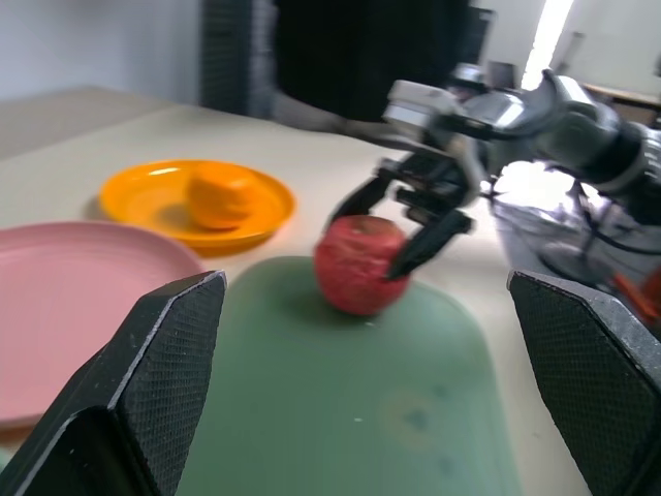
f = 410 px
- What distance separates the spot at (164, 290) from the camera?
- Around 7.9 centimetres.
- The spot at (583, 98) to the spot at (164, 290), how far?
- About 36.0 centimetres apart.
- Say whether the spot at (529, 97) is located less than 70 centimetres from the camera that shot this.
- Yes
